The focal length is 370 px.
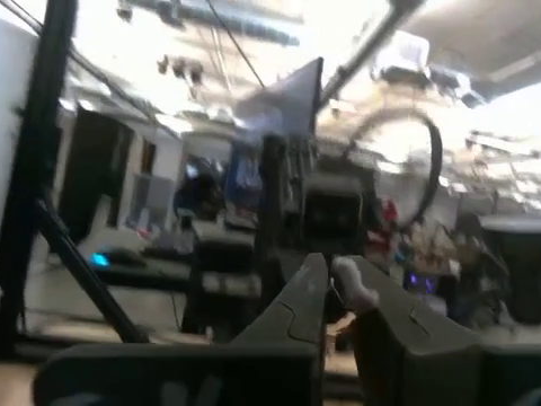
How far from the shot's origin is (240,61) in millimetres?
3994

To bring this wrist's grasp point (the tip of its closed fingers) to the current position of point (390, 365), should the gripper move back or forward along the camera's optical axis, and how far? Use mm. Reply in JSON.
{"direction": "back", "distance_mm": 45}

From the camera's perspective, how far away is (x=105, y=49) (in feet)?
13.342

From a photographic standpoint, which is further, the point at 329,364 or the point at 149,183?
the point at 149,183

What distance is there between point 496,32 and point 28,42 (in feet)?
14.461

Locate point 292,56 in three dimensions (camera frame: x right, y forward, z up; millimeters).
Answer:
(238, 3827, 1534)

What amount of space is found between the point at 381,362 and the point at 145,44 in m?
4.631

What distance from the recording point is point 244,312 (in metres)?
0.247

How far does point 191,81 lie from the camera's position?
13.871 feet

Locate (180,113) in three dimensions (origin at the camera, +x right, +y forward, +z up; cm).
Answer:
(-102.3, 431.6, 103.5)

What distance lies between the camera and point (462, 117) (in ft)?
12.918

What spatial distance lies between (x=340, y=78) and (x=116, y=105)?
97.93 inches

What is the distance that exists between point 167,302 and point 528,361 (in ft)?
3.184

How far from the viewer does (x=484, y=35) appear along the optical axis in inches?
124.25

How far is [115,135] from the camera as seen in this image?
365.7cm

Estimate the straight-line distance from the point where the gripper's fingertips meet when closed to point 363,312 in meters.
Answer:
0.030

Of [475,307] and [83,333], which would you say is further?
[83,333]

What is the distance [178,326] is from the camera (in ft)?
2.620

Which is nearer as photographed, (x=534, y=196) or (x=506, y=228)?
(x=506, y=228)

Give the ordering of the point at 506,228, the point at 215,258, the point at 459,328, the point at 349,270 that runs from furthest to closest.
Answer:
the point at 506,228
the point at 215,258
the point at 349,270
the point at 459,328

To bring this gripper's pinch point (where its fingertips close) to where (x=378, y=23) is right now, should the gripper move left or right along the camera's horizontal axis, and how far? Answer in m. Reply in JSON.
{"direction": "right", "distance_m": 0.823}

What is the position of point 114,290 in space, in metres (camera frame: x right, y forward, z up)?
(-0.379, 0.922, -0.213)

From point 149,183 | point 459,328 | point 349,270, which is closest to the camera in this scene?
point 459,328

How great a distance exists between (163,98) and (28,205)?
3.990 m

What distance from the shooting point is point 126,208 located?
358.5cm

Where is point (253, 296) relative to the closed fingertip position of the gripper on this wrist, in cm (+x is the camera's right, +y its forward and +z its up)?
(-3.1, 13.7, -4.3)

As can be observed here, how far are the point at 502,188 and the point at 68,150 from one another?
4.710m
